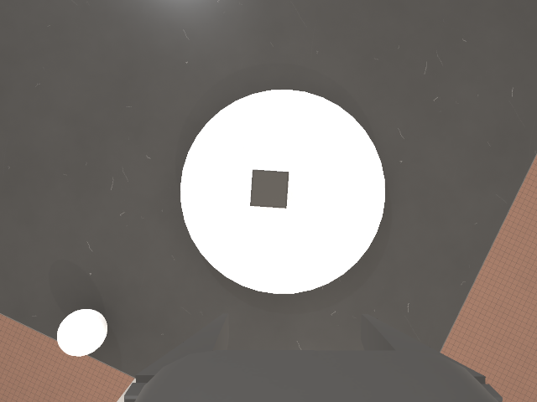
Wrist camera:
up/down in my cam frame to face the block at <269, 188>
Answer in a sentence.
In the gripper's camera frame, the direction toward the block at <269, 188> is up.
Specify the displacement of the fingertips to the ball at <81, 332>, resolved along the gripper's left-right, up-down and forward-back axes. Answer in a sentence.
For the jaws to reach the ball at <81, 332>, they need to travel 17.1 cm left, 7.3 cm down and 14.0 cm forward.
How should I move, left or right, to get my gripper in line with the plate at <316, 198>? Answer in a sentence.
Relative to my fingers, the plate at <316, 198> is on my right.
Where along the depth axis is the plate at <316, 198>, counting from the camera? Answer in a sentence.
In camera coordinates, the plate at <316, 198> has a depth of 31.3 cm.
Is the point at <252, 122> positioned less than 50 cm from the arm's fingertips?
Yes
displacement to the point at <349, 146>, fingertip origin, gripper axes
Answer in a sentence.
The three-part move needed to put the fingertips on the point at <349, 146> is 6.1 cm right, 8.6 cm up and 17.2 cm forward.
